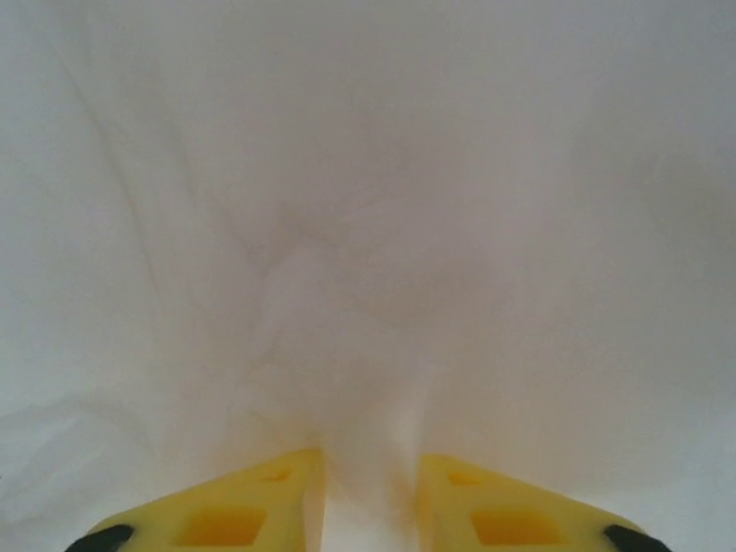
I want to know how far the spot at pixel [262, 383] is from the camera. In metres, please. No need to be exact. 0.09 meters
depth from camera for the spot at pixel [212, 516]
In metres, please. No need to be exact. 0.07 meters
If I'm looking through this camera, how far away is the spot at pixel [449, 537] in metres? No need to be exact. 0.06 meters
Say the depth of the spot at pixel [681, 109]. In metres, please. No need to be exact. 0.08 meters
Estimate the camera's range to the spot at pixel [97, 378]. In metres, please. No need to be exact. 0.09 meters
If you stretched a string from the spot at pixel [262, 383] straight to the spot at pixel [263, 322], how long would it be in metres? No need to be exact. 0.01 meters
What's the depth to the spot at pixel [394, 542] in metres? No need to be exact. 0.10 meters
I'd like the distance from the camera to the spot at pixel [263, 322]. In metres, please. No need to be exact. 0.09 meters
